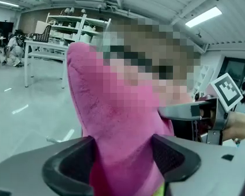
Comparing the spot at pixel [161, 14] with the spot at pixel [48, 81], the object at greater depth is the spot at pixel [161, 14].
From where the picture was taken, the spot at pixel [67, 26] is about 2.32 m away.
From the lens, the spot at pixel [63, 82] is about 1.48 m away.
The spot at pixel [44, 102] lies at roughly 1.01 m from the camera.
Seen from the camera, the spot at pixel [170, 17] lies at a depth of 1.94 m.
